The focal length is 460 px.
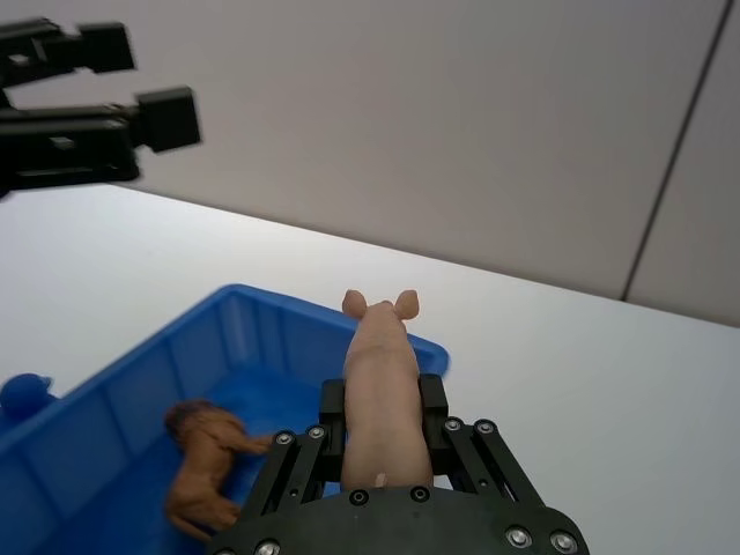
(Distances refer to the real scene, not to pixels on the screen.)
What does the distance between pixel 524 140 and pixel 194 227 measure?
405mm

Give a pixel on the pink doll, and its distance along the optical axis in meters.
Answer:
[382, 348], 0.160 meters

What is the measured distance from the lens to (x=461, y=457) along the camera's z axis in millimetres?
127

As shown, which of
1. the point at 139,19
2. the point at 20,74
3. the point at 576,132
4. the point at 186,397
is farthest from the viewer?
the point at 139,19

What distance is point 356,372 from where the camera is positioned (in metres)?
0.16

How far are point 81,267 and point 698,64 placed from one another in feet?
2.02

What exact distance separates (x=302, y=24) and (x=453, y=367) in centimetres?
37.7

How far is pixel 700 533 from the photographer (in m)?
0.26

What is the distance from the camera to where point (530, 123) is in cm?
42.1

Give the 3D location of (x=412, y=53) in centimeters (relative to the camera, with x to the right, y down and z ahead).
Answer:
(4.3, -21.7, 43.8)

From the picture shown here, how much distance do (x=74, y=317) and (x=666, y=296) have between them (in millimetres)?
571

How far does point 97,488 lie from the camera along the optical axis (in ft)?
0.89

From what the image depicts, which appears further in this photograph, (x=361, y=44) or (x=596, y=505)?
(x=361, y=44)

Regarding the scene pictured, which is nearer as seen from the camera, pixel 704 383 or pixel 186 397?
pixel 186 397

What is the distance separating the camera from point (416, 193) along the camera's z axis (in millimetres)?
503

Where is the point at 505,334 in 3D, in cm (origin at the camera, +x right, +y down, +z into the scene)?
(12.3, 5.1, 40.7)

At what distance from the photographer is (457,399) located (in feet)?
1.13

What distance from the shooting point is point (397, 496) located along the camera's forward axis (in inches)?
4.17
